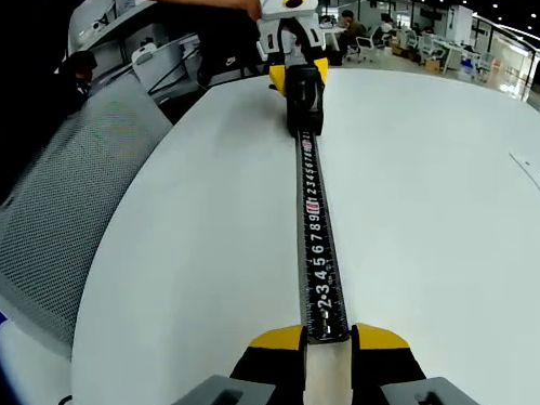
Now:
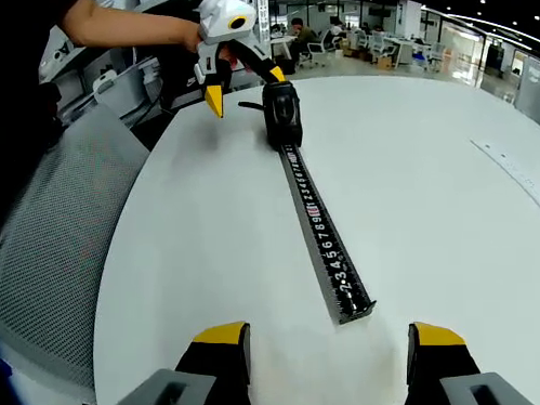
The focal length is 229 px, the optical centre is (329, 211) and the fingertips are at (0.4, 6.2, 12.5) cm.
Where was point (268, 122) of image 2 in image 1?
[289, 106]
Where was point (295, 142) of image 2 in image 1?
[314, 130]
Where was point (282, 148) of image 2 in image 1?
[299, 135]
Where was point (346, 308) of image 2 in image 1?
[318, 329]
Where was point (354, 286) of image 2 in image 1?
[334, 305]
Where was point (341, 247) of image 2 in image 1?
[332, 255]
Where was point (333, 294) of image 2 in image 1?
[308, 309]
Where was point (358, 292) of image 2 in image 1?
[337, 314]
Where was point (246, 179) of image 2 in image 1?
[256, 165]
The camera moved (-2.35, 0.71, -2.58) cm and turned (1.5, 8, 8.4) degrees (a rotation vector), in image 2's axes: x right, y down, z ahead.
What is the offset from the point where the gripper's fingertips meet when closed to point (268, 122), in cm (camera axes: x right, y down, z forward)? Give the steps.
Same point in image 1: (289, 106)
Lens distortion: small
Corrected for the turn = (289, 106) rotated by (-1.5, -8, -8.4) degrees = (241, 119)
Parallax in x = 241 - 268 = -27 px
Pixels from centre = 241 - 329 = -88 px
Depth = (focal length × move right - pixels from centre × move ahead) / parallax = (229 × (-2.35) - (-88) × (-2.58)) / (-27) = (-538.15 - 227.04) / (-27) = -765.19 / (-27) = 28.3 cm
Right of the camera ≈ -8.1 cm
Down from the camera ≈ -11.9 cm
Offset = (right, down, depth) - fingertips = (-8.1, -11.9, 28.3) - (0.4, 6.2, 12.5) = (-8.5, -18.1, 15.8) cm
Between the fingers? no
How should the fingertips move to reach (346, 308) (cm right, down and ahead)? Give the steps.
Same point in image 1: (318, 329)
Lens distortion: large, but it has little effect on this depth
Corrected for the turn = (318, 329) rotated by (-1.5, -8, -8.4) degrees = (304, 341)
Parallax in x = 304 - 346 = -42 px
Pixels from centre = 304 - 329 = -25 px
Depth = (focal length × move right - pixels from centre × move ahead) / parallax = (229 × (-2.35) - (-25) × (-2.58)) / (-42) = (-538.15 - 64.5) / (-42) = -602.65 / (-42) = 14.3 cm
Right of the camera ≈ 1.2 cm
Down from the camera ≈ 6.4 cm
Offset = (right, down, depth) - fingertips = (1.2, 6.4, 14.3) - (0.4, 6.2, 12.5) = (0.8, 0.2, 1.8) cm
Between the fingers? no
